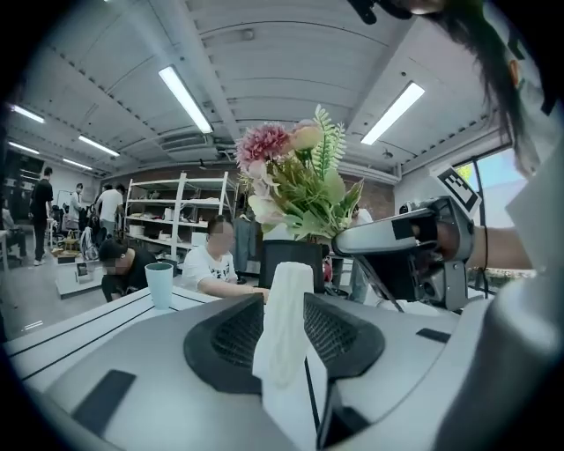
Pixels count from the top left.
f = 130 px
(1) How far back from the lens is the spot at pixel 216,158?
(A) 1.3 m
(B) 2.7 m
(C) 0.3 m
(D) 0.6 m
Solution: (B)
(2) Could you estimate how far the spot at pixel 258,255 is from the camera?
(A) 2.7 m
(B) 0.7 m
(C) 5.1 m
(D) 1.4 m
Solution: (A)
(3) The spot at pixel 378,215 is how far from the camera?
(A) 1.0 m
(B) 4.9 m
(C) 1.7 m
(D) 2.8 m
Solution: (D)
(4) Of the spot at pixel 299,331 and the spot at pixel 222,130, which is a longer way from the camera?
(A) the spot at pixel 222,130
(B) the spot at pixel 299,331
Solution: (A)
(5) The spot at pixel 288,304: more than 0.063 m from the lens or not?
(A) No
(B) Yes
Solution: (B)
